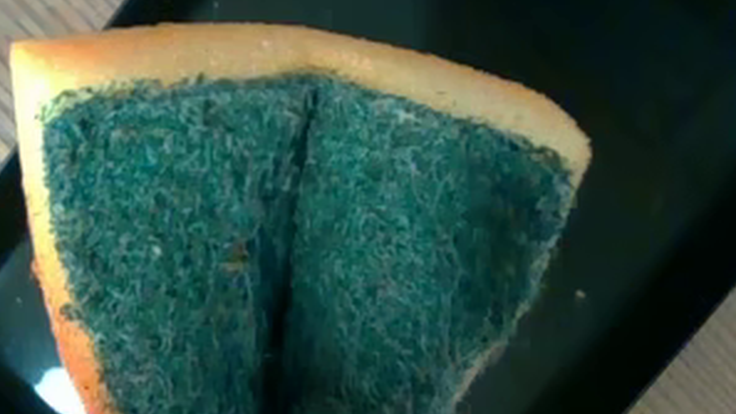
The surface at column 154, row 335 appears at a camera distance of 7.0 cm.
From the viewpoint of this photo, the surface at column 11, row 204 is 24.1 cm away.
The image puts the surface at column 548, row 291 at a depth of 27.3 cm.
Between the surface at column 11, row 204 and the surface at column 526, row 249, the distance is 20.7 cm.
Looking through the camera, the surface at column 296, row 383 is about 7.6 cm away.
The distance between the lens and the surface at column 650, row 75 is 27.5 cm.
The distance between the camera and the surface at column 402, row 179 comes out to 7.7 cm.
